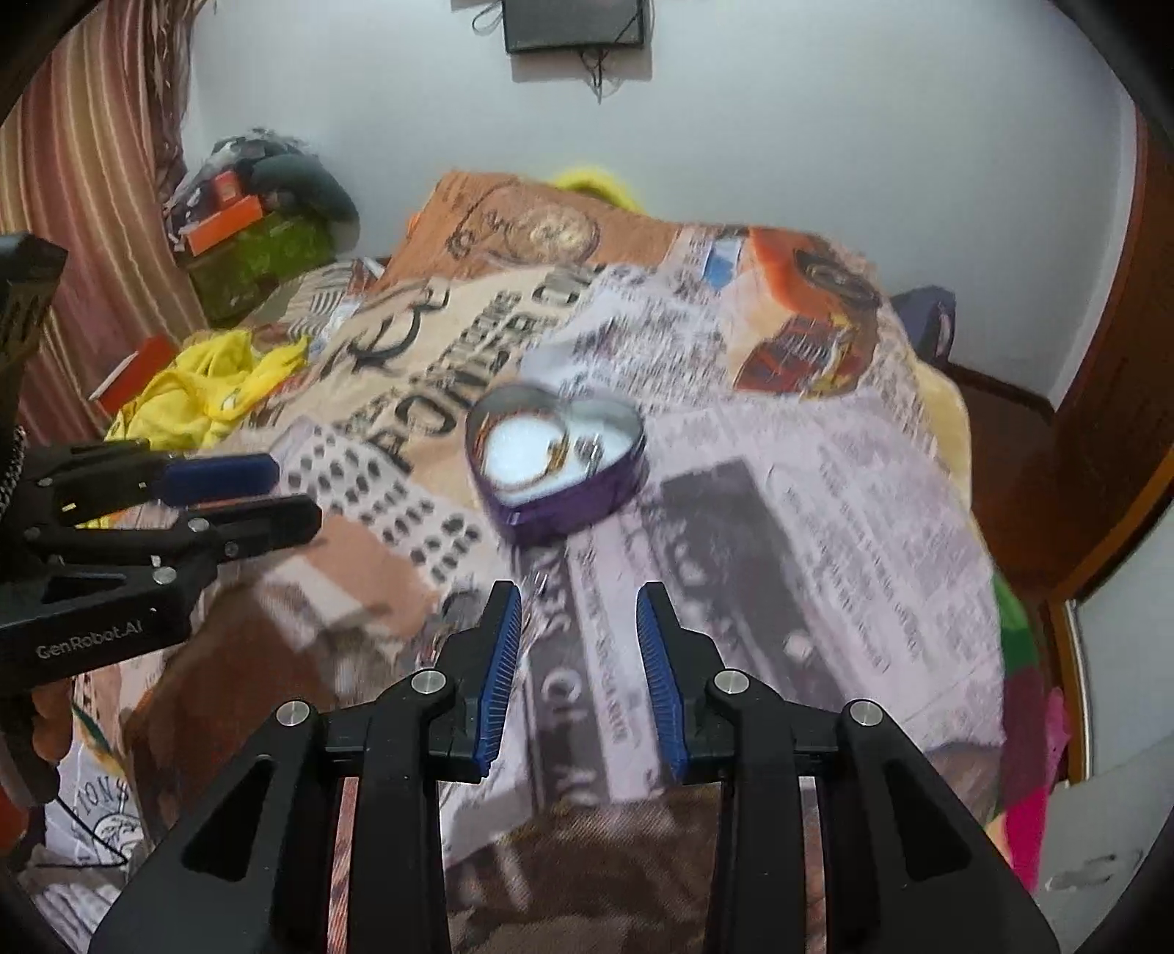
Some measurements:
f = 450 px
Checking the purple heart-shaped tin against the yellow cloth at <202, 395>, the one with less depth is the purple heart-shaped tin.
The purple heart-shaped tin is approximately 3.7 inches in width.
